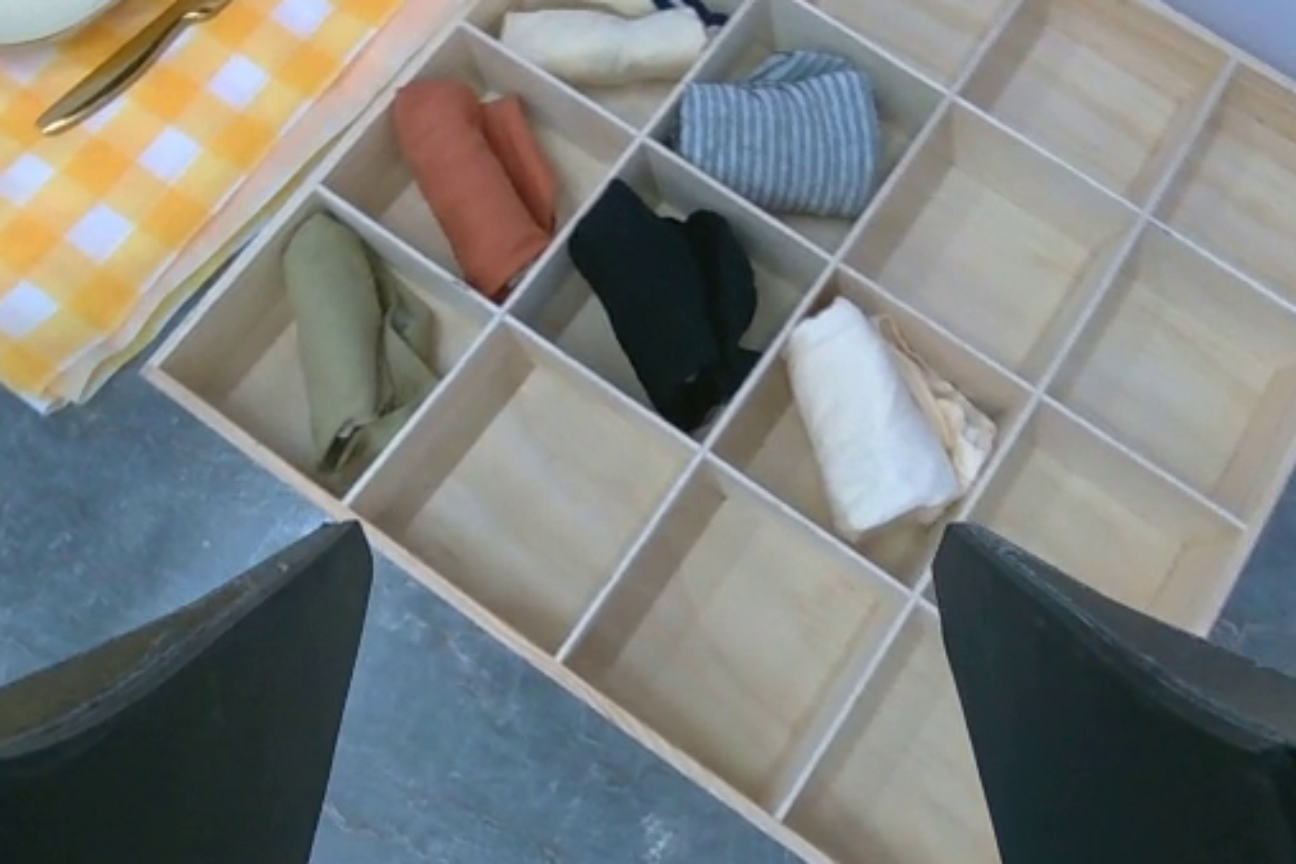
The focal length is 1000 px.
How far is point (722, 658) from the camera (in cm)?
45.7
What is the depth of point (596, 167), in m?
0.512
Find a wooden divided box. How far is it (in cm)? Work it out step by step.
Pixel: (1133, 236)
Endpoints: (445, 31), (1226, 591)
Size in the image = sqrt((1226 - 445)^2 + (591 - 31)^2) = 961 px
True size ≈ 44.2 cm
Distance from the camera = focal length * true size / size in the image = 1000 * 44.2 / 961 = 46.0 cm
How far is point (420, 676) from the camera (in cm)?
45.3
